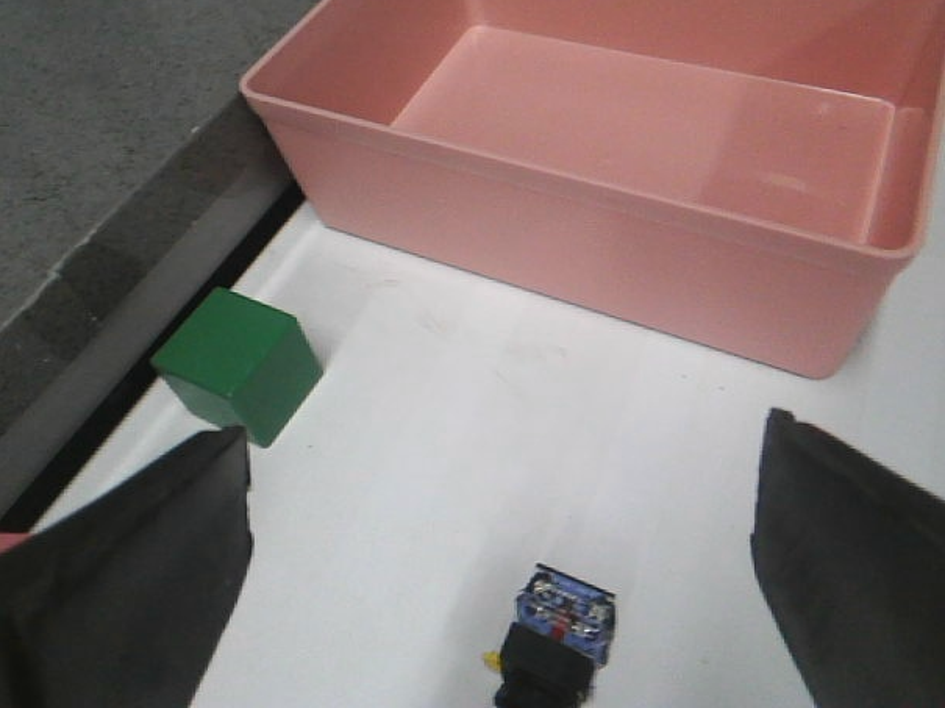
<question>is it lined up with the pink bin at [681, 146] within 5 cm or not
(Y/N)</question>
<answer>N.</answer>
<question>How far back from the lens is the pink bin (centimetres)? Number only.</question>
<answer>47.1</answer>
